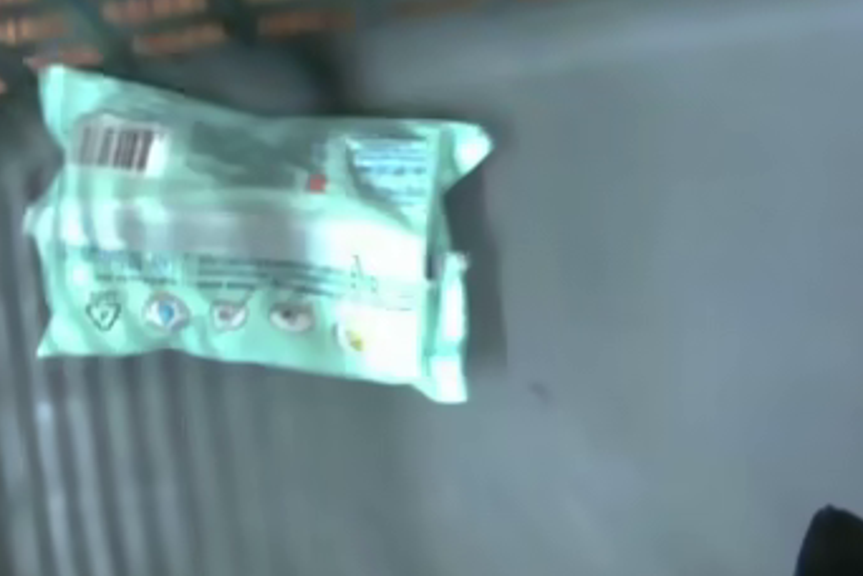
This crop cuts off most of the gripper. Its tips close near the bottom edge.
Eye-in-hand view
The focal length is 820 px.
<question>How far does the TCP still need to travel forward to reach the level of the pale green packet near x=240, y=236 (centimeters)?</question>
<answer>13.4cm.</answer>
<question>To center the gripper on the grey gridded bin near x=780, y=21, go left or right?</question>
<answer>Right.</answer>
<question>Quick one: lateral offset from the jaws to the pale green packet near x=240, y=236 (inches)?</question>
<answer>Left by 1.1in.</answer>
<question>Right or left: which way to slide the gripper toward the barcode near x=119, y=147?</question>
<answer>Left.</answer>
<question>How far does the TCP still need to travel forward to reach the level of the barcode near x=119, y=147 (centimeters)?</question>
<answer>14.9cm.</answer>
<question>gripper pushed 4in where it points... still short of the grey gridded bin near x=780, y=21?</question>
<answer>Yes.</answer>
